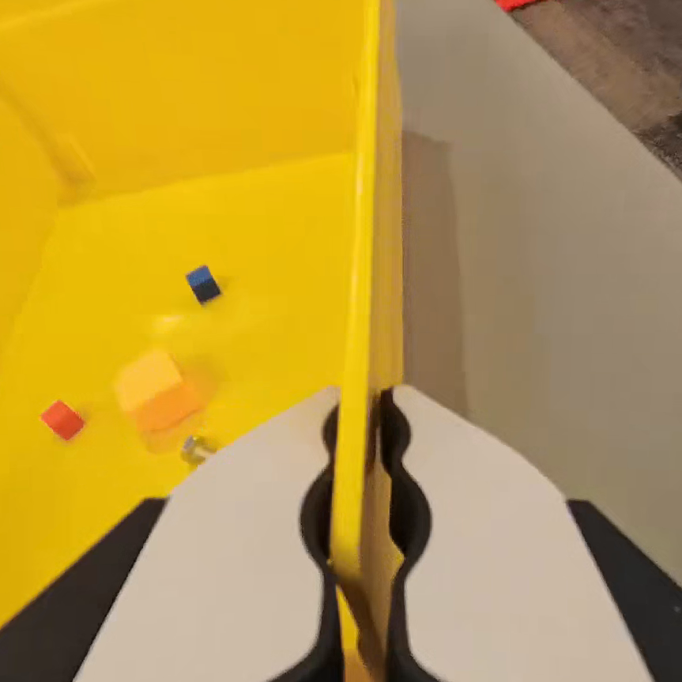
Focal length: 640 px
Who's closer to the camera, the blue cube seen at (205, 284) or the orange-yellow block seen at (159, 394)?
The orange-yellow block, by the look of it.

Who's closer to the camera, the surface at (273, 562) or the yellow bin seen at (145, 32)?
The surface at (273, 562), by the look of it.

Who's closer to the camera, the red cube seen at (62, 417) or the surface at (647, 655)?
The surface at (647, 655), by the look of it.

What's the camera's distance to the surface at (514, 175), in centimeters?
Roughly 28.6 centimeters.

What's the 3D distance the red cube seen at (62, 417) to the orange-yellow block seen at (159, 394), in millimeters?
~46 millimeters

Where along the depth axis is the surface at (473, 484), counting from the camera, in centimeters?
I'd estimate 9.5 centimeters.

